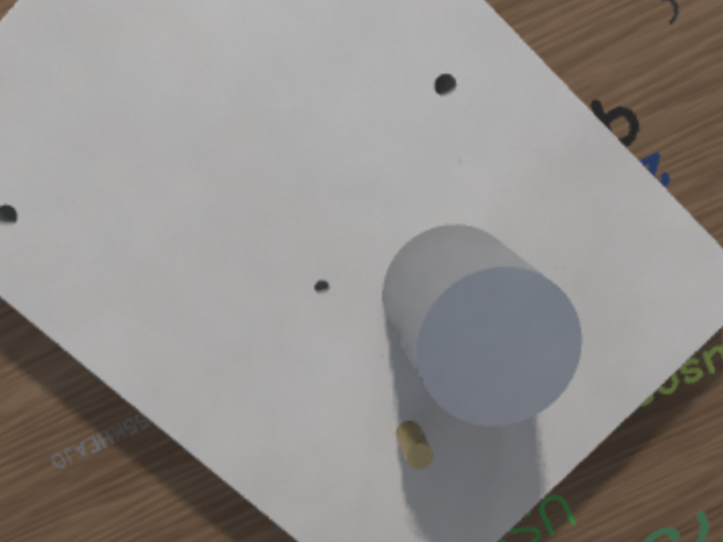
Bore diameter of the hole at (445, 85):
6mm
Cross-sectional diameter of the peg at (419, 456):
8mm
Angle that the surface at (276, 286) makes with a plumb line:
90°
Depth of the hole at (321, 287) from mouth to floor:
7mm
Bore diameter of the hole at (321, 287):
4mm
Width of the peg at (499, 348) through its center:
41mm
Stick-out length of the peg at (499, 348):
51mm
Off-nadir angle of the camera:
16°
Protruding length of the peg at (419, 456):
17mm
